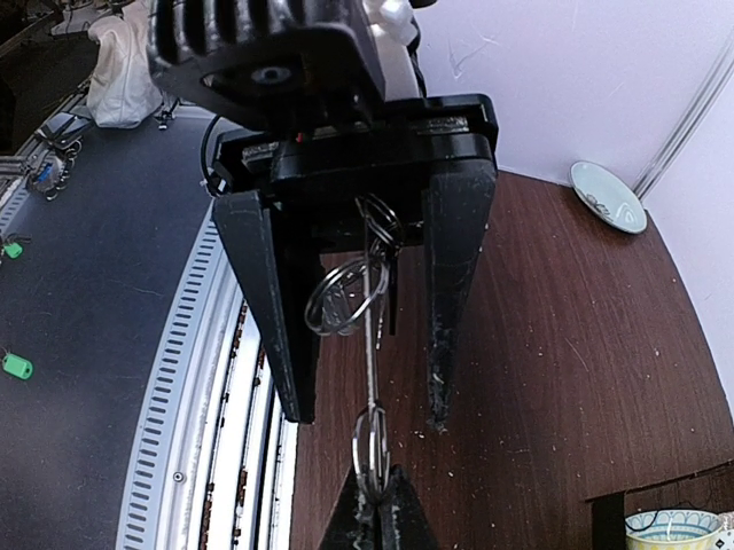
Q1. How far is the point at column 139, row 259 from me, looking through this camera? (Unit: inches) Answer in a sentence.
A1. The point at column 139, row 259 is at a depth of 16.7 in.

Q2. In three-dimensional space, how far apart are the point at column 607, row 100 and the point at column 494, row 369? (Unit: inches) Answer in a sentence.
A2. The point at column 494, row 369 lies at a distance from the point at column 607, row 100 of about 22.4 in.

Q3. Which is nearer to us in this shot, the point at column 546, row 88 or the point at column 88, row 182? Answer in a sentence.
A3. Looking at the point at column 546, row 88 and the point at column 88, row 182, what sits nearer the lens is the point at column 88, row 182.

Q4. Now find how far the point at column 139, row 259 is from the point at column 88, row 182. (Unit: inches) Answer in a sentence.
A4. The point at column 139, row 259 lies at a distance from the point at column 88, row 182 of about 7.9 in.

Q5. Which of the point at column 233, row 110 and the point at column 600, row 350 is the camera farther from? Answer in a sentence.
A5. Comparing how far the point at column 233, row 110 and the point at column 600, row 350 are from the camera, the farther is the point at column 600, row 350.

Q6. If I'm looking through this camera, how far away is the point at column 494, row 369? (Unit: inches) Answer in a sentence.
A6. In camera coordinates, the point at column 494, row 369 has a depth of 16.9 in.

